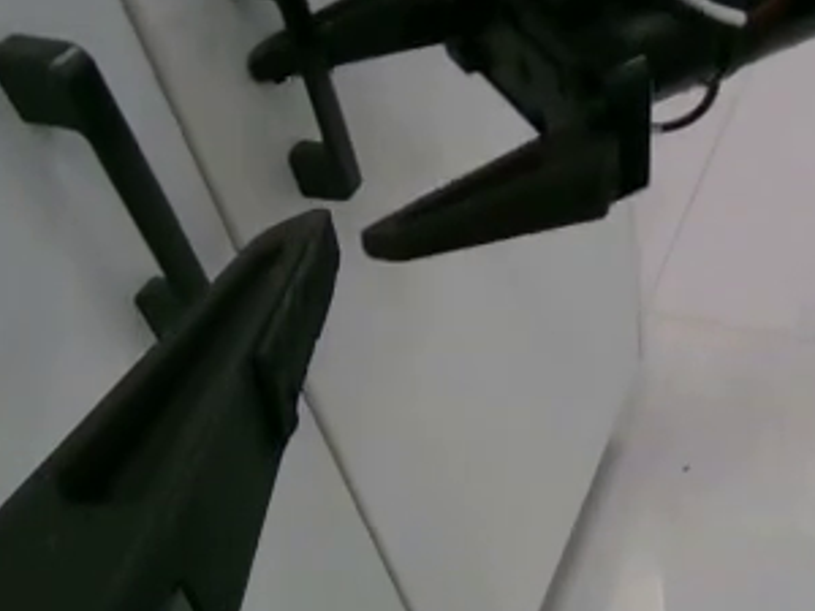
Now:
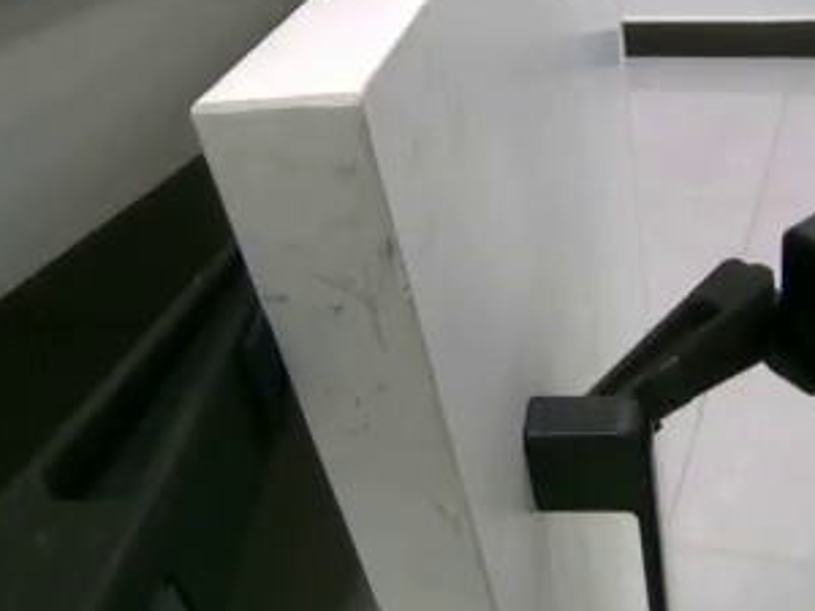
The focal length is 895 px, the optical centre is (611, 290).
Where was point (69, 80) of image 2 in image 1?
out of view
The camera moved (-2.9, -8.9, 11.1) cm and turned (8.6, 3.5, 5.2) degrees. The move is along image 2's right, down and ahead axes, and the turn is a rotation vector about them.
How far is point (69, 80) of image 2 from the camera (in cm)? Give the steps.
In image 1: out of view, so can't triangulate
Estimated depth ≈ 20.2 cm
